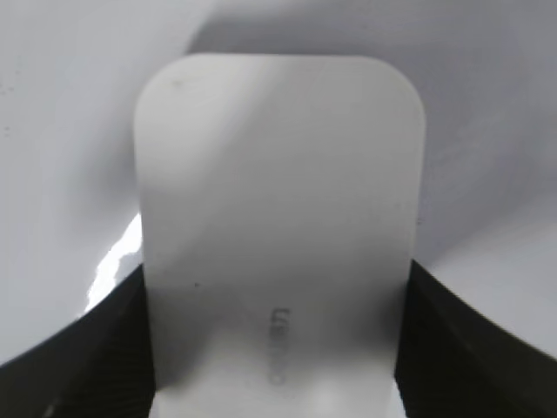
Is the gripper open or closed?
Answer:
Seemingly closed on an object
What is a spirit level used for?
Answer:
A spirit level is used to check whether a surface is perfectly horizontal or vertical.
Quick one: depth of the point at column 251, row 33, in centimetres? Round it.
Answer:
approximately 12 centimeters
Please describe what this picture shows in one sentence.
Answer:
A blurry close-up shows a pale grey-white object with rounded corners and a small dark marking, in front of a light, shiny surface, with dark gripper fingers on either side.
camera to the spot @ column 278, row 219 distance pls
Report lengths in centimetres. Round it.
Answer:
approximately 10 centimeters
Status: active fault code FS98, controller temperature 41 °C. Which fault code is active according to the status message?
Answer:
The active fault code is FS98.
Check whether the distance from the camera to the point at column 243, row 348 exceeds 5 centimeters. Reply YES or NO.
Answer:
YES
What's the depth of the point at column 188, row 320 in this frame, in centimetres? Round it.
Answer:
approximately 11 centimeters
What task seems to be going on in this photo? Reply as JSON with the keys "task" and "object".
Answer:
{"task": "gripping or picking up an object", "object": "pale object with rounded corners"}
